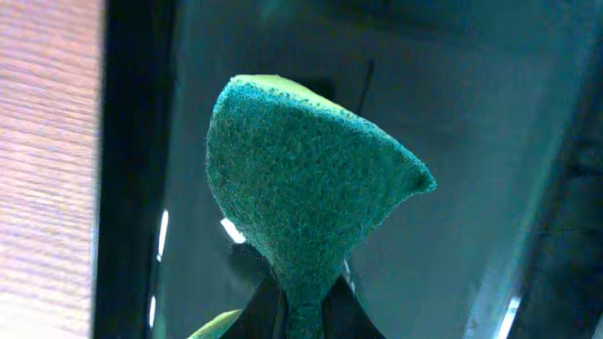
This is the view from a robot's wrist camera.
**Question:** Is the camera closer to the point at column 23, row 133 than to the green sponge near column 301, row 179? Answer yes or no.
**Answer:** No

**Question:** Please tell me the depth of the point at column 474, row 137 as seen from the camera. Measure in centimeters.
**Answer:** Roughly 13.7 centimeters

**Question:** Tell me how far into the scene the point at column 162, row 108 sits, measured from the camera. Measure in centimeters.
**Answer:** Roughly 13.0 centimeters

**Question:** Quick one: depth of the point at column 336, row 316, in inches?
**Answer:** Roughly 2.4 inches

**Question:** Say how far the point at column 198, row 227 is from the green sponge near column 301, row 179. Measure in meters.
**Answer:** Roughly 0.091 meters

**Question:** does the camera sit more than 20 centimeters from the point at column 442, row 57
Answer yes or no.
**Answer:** No

